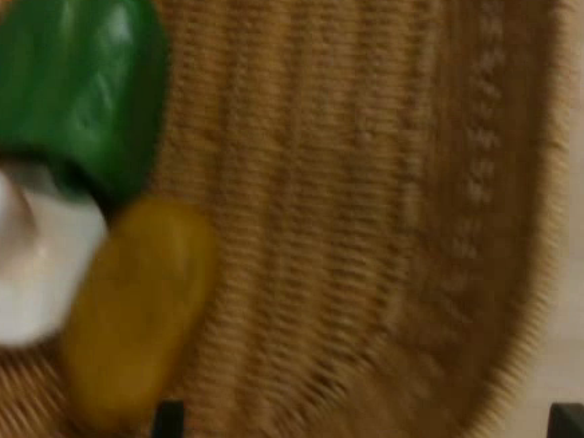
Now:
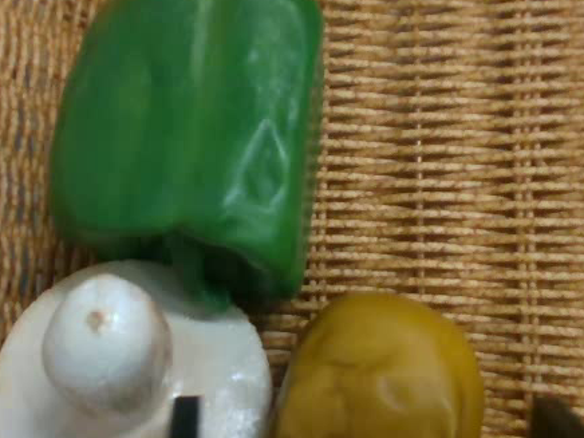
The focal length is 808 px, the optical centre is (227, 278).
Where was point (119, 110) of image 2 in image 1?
[13, 65]
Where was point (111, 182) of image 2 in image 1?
[4, 111]
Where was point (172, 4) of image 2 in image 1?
out of view
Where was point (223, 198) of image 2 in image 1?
[67, 129]
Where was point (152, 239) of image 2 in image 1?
[26, 149]
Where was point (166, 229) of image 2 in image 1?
[33, 144]
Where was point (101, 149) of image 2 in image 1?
[0, 89]
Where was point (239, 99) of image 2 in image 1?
[85, 66]
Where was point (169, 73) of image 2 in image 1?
[45, 44]
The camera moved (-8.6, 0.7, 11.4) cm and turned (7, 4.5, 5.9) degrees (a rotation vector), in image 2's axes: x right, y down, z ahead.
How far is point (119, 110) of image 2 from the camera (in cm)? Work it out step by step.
In image 1: (13, 65)
Lens distortion: small
With the camera's turn undone = (13, 65) rotated by (-7, -4.5, -5.9) degrees = (-67, 190)
Shift in x = -67 − 119 = -186 px
Pixels from centre = -67 − 227 = -294 px
Depth = (focal length × move right − pixels from centre × move ahead) ÷ shift = (808 × (-8.6) − (-294) × 11.4) ÷ (-186) = (-6948.8 − (-3351.6)) ÷ (-186) = -3597.2 ÷ (-186) = 19.3 cm
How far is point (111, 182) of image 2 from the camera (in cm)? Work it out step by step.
In image 1: (4, 111)
Lens distortion: small
With the camera's turn undone = (4, 111) rotated by (-7, -4.5, -5.9) degrees = (-73, 236)
Shift in x = -73 − 111 = -184 px
Pixels from centre = -73 − 227 = -300 px
Depth = (focal length × move right − pixels from centre × move ahead) ÷ shift = (808 × (-8.6) − (-300) × 11.4) ÷ (-184) = (-6948.8 − (-3420)) ÷ (-184) = -3528.8 ÷ (-184) = 19.2 cm
